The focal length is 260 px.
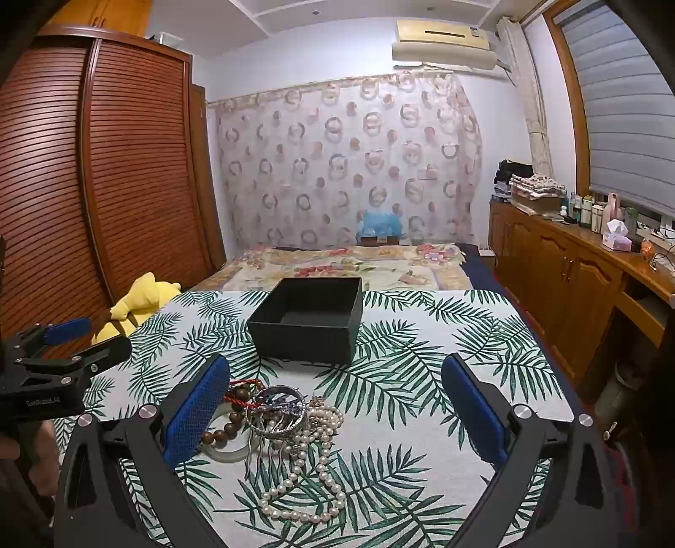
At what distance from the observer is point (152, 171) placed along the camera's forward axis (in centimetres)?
93.1

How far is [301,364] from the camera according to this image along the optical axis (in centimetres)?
31.4

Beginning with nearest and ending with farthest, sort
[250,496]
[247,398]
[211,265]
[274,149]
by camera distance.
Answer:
1. [250,496]
2. [247,398]
3. [211,265]
4. [274,149]

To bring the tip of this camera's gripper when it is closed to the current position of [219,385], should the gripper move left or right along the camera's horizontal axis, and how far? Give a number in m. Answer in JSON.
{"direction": "left", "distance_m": 0.050}

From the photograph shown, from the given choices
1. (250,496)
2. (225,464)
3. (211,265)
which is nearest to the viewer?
(250,496)

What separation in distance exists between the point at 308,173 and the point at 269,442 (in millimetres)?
2148

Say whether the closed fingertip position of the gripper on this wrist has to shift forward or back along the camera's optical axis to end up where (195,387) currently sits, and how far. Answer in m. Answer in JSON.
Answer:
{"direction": "back", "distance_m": 0.050}

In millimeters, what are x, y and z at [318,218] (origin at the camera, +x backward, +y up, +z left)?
(-2202, 575, 154)

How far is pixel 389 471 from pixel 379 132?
218.8cm

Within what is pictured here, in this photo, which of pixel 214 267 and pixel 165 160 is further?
pixel 214 267

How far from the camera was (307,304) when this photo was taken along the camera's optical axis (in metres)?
0.417

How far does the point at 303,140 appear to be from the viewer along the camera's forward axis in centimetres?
194.1

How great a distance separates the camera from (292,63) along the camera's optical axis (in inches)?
65.39

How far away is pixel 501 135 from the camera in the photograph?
1600 millimetres

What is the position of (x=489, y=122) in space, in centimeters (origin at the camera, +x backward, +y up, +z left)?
(-158.2, 135.9, -128.5)

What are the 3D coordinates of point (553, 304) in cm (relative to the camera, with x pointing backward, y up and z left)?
(-107.4, -11.3, -121.1)

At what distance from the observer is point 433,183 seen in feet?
6.280

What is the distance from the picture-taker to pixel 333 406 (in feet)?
0.821

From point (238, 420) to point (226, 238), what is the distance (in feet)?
8.187

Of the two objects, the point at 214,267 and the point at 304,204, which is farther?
the point at 304,204

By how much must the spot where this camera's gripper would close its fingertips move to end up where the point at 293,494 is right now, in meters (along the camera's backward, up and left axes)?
(-0.033, -0.138, 0.037)

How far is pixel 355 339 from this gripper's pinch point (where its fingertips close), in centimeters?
21.2

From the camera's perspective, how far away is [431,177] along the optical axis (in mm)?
1897

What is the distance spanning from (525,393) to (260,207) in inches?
92.75

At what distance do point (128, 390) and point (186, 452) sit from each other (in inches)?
13.13

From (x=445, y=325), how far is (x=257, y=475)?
12.02 inches
